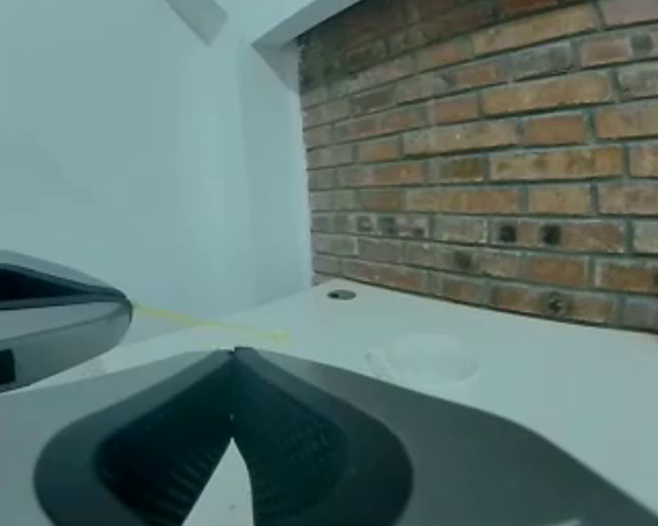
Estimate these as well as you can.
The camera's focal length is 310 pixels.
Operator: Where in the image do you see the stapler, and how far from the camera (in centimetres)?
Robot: Not in the image
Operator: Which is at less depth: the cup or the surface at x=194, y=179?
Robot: cup
